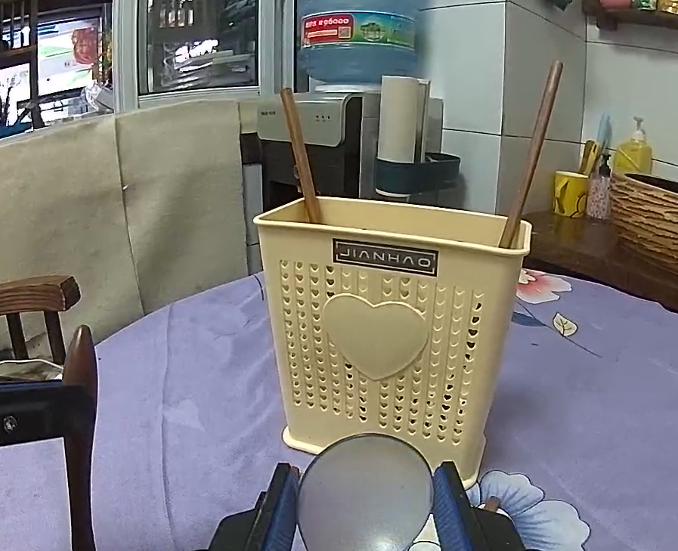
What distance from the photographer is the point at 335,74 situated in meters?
0.945

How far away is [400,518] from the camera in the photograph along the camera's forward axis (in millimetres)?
110

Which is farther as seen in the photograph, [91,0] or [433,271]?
[91,0]

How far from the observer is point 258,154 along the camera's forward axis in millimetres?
1118

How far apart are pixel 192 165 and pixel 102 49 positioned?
10.719ft

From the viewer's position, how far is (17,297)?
579mm

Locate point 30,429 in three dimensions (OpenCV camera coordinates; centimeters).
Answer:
(-10.2, 4.5, 12.1)

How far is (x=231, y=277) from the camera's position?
116.8 centimetres

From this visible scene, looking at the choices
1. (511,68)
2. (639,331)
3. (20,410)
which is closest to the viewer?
(20,410)

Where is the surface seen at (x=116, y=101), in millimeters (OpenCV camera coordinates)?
(-488, -402, 901)

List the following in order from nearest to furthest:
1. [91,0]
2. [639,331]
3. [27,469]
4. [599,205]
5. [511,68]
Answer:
[27,469], [639,331], [511,68], [599,205], [91,0]

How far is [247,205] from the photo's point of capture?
1147 millimetres

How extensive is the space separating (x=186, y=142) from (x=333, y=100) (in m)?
0.371

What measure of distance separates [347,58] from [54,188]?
2.175 feet

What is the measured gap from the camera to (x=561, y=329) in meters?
0.457

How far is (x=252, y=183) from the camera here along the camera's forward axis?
3.712 feet

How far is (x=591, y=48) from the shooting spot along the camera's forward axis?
3.350 feet

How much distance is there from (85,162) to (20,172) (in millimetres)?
147

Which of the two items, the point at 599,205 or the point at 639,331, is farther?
the point at 599,205

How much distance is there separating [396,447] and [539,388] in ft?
0.950

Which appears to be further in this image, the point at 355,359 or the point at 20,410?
the point at 355,359

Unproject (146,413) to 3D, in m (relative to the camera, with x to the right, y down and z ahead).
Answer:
(-0.153, 0.103, 0.332)

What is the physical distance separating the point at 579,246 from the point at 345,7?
0.661 m
